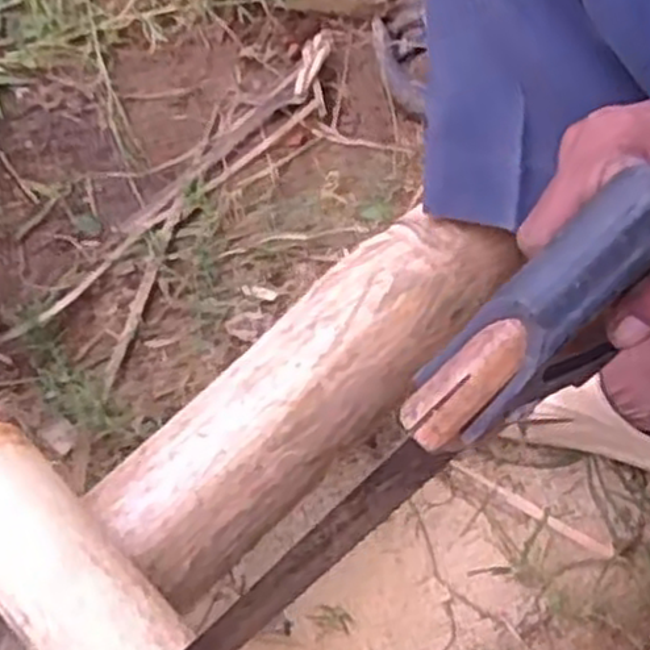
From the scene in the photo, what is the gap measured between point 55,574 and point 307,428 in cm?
15.6

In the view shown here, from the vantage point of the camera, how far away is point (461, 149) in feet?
1.825

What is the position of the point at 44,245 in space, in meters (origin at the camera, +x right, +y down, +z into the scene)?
(-0.219, -0.065, 0.802)

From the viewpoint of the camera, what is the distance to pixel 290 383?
568 millimetres

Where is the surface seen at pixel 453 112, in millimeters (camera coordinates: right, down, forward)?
(76, -125, 545)

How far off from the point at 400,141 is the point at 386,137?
0.014m

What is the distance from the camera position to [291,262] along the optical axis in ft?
2.491

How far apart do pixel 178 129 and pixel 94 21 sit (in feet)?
0.385

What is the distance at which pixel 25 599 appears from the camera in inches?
18.82

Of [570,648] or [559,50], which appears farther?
[570,648]

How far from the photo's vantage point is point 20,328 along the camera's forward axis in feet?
2.492

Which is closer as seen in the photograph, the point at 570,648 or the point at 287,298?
the point at 570,648

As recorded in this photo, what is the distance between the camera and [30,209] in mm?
810

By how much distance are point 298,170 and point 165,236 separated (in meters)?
0.118

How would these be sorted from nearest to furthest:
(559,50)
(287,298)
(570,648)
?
(559,50) < (570,648) < (287,298)

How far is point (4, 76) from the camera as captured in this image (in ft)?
2.740

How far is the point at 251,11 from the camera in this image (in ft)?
2.669

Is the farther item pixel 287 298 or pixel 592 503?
pixel 287 298

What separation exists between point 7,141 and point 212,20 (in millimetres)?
197

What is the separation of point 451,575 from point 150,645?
0.255 meters

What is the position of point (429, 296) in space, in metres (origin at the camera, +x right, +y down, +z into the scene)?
(0.067, -0.018, 0.584)

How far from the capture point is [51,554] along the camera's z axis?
1.584 feet

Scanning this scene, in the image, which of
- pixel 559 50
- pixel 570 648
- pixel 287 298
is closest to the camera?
pixel 559 50
